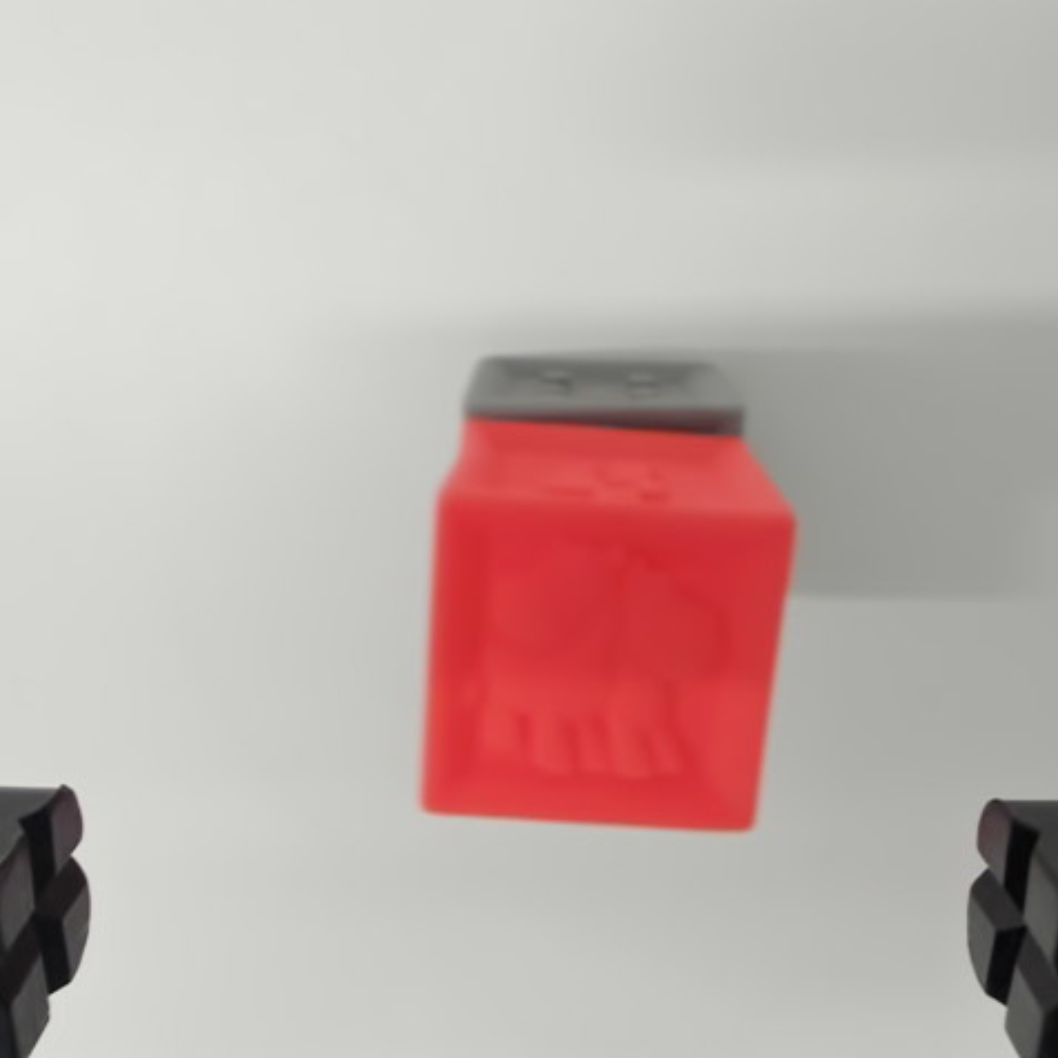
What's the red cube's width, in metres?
About 0.053 m.
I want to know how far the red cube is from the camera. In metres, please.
About 0.169 m.
